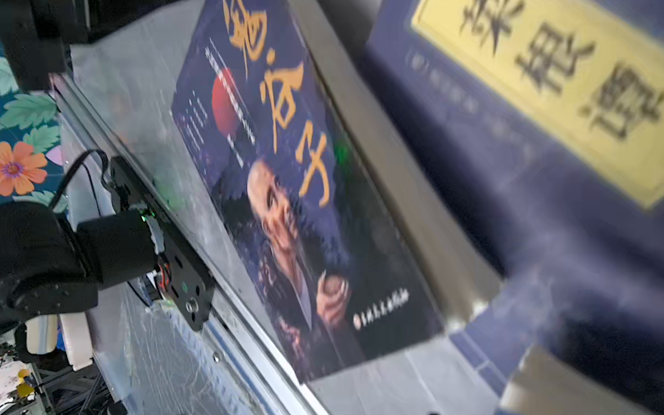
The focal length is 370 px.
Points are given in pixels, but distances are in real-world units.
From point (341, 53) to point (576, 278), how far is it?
0.382 ft

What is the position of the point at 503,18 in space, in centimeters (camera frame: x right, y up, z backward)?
(5.1, 5.4, -12.0)

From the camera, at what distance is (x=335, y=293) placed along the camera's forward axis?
0.575 ft

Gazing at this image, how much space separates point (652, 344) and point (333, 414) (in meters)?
0.185

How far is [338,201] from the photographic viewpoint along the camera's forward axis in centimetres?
16.2

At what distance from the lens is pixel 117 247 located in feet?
1.061

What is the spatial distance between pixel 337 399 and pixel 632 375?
0.536ft

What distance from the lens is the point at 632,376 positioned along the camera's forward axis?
125mm

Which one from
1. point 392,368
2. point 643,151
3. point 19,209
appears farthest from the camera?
point 19,209

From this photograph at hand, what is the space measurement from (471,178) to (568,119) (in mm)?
34

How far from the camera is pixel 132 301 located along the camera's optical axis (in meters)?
0.481

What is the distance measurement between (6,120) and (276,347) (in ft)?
1.722

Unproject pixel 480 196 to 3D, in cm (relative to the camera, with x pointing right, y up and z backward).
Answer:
(5.4, 0.4, -14.2)

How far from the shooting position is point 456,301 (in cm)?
12.7

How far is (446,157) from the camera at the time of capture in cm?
14.7

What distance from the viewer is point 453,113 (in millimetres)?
140

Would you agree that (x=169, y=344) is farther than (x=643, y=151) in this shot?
Yes

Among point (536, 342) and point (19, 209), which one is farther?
point (19, 209)

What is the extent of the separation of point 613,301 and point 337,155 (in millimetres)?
103

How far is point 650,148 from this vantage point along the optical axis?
4.22 inches

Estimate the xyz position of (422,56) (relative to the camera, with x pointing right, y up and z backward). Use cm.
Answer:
(3.2, 5.1, -14.1)

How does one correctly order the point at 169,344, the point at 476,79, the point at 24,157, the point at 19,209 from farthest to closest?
the point at 24,157, the point at 169,344, the point at 19,209, the point at 476,79

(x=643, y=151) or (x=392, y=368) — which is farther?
(x=392, y=368)
